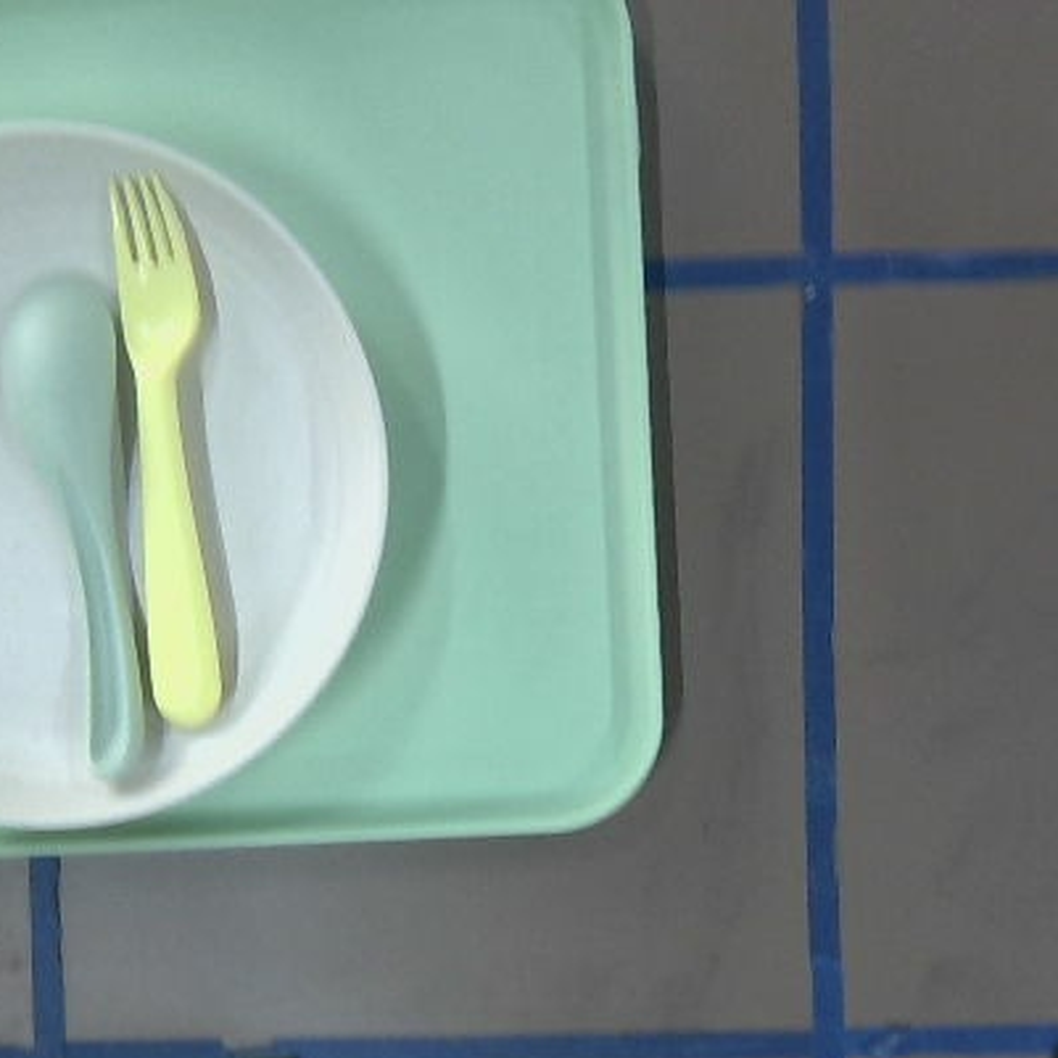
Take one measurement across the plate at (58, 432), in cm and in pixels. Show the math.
True size ≈ 20.4 cm
Opposite edges: (58, 125), (58, 827)
Size in the image = 827 - 125 = 702 px
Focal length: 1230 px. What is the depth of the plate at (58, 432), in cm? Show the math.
Depth = focal length · true size / size in the image = 1230 · 20.4 / 702 = 35.7 cm
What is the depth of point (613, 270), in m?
0.38
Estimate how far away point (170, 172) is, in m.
0.35
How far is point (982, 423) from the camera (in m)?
0.38
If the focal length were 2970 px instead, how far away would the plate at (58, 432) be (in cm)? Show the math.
Depth = focal length · true size / size in the image = 2970 · 20.4 / 702 = 86.3 cm
